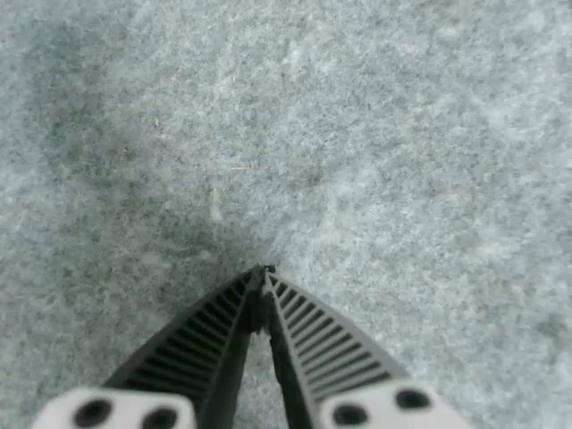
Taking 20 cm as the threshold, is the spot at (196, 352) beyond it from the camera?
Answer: no
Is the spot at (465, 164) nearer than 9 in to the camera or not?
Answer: yes
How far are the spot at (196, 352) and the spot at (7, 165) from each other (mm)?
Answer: 110 mm or so.
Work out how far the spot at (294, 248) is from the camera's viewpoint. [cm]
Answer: 13.4 cm, roughly.
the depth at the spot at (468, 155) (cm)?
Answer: Close to 13.1 cm.
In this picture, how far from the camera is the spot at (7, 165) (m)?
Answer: About 0.147 m from the camera.
